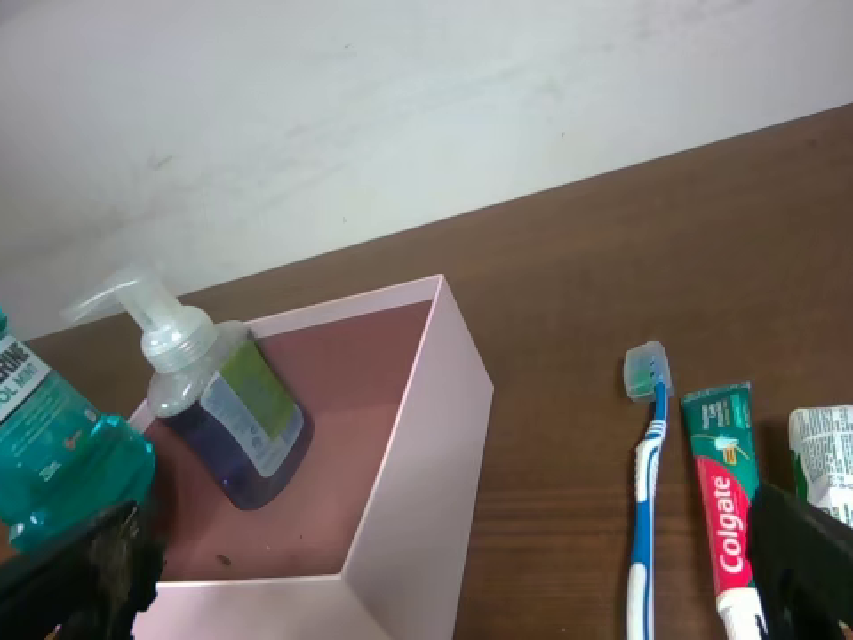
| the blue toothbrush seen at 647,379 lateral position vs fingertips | 12.3 cm to the right |
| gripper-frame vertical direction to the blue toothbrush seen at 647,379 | down |
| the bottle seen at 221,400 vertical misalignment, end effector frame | 11.7 cm down |
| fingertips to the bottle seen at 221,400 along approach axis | 22.0 cm |
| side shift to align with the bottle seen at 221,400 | 12.2 cm to the left |
